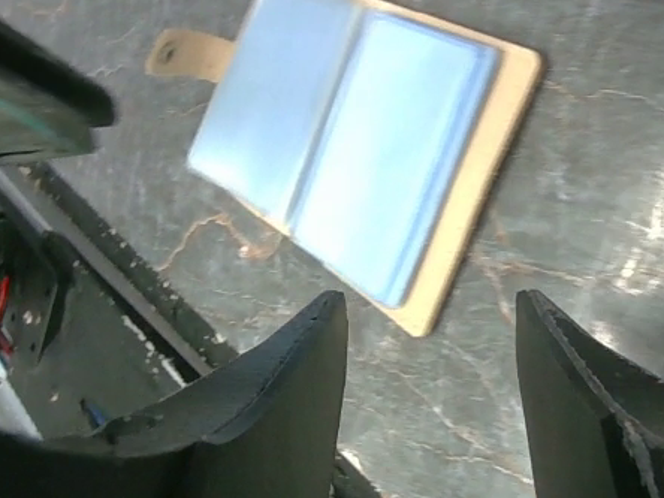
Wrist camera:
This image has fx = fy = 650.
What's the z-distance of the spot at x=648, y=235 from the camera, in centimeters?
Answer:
17.0 centimeters
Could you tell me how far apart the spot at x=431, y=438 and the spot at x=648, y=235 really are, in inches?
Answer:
4.1 inches
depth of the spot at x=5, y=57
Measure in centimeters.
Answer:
23.3 centimeters
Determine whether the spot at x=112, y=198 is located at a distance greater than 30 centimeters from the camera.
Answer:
Yes
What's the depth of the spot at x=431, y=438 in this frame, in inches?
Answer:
8.8 inches
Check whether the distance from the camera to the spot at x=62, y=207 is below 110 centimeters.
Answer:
Yes
